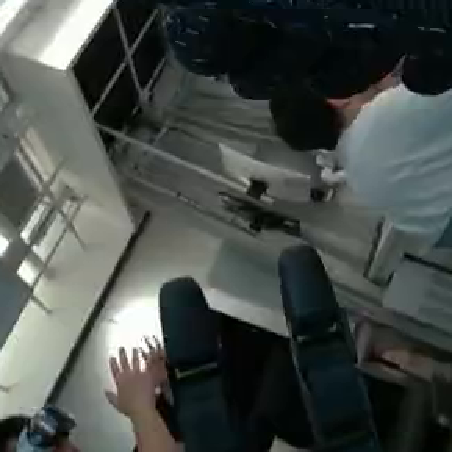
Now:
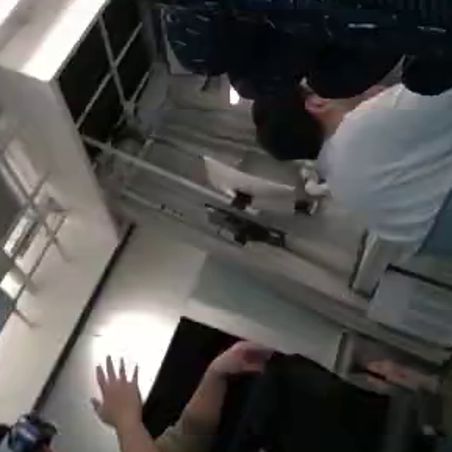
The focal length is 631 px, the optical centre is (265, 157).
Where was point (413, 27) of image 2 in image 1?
on the gripper
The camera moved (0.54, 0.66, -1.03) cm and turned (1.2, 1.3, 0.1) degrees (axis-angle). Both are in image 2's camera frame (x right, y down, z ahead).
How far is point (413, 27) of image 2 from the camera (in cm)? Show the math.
In image 1: it moves with the camera, so can't triangulate
Depth by eye ≈ 7.3 cm
